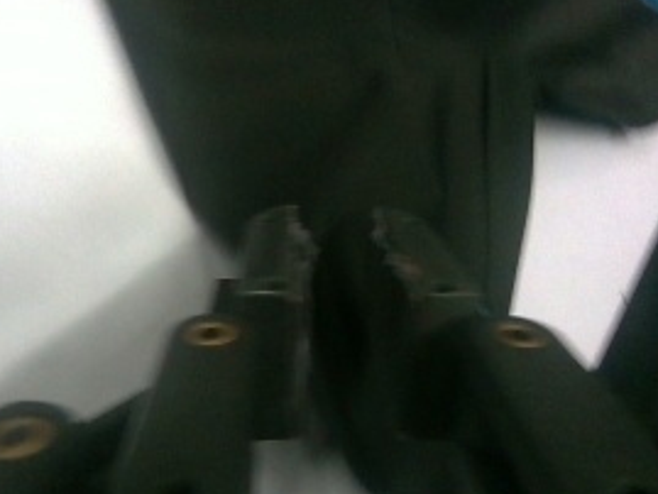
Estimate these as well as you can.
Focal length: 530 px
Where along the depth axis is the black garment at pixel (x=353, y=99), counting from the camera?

19.5 centimetres

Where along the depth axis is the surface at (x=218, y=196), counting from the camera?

16.3 centimetres

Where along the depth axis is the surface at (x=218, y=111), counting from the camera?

17.1 centimetres

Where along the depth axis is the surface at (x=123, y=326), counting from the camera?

13.8 centimetres

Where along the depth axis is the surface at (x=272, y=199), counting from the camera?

16.7 centimetres

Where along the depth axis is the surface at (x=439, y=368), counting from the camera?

7.8 centimetres

